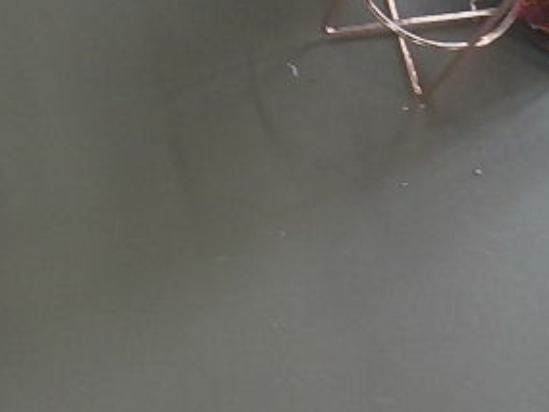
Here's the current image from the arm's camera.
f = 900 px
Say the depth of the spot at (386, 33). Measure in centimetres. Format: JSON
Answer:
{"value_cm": 46.7}
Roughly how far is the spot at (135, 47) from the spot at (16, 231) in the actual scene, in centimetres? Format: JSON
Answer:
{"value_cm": 10.6}
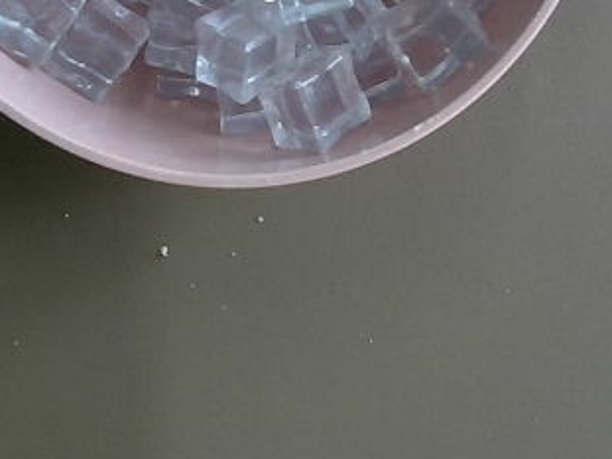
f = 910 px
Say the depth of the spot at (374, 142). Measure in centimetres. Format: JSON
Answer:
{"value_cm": 24.3}
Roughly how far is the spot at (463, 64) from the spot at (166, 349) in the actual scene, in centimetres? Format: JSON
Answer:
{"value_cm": 16.1}
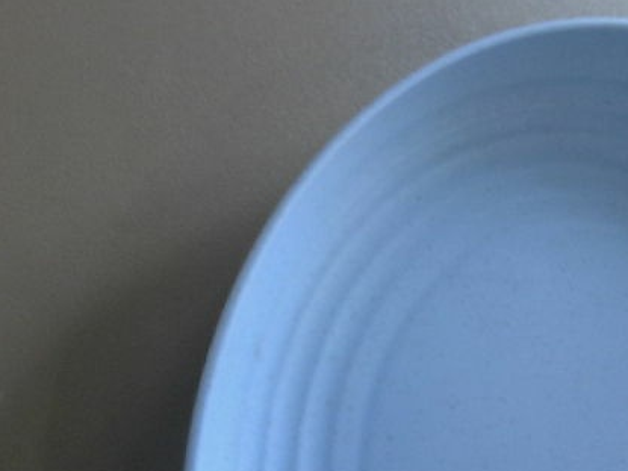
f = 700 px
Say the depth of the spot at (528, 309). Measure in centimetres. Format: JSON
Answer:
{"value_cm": 18.1}
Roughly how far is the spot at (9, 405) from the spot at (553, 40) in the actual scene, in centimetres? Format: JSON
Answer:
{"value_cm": 14.6}
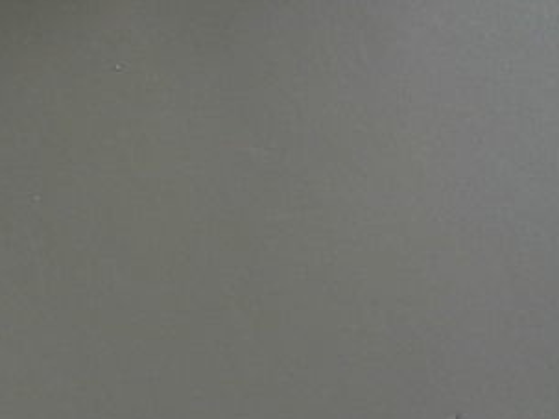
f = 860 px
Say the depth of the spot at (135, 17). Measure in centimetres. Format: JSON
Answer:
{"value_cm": 32.3}
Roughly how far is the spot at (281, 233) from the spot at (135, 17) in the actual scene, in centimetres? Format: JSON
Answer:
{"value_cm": 10.1}
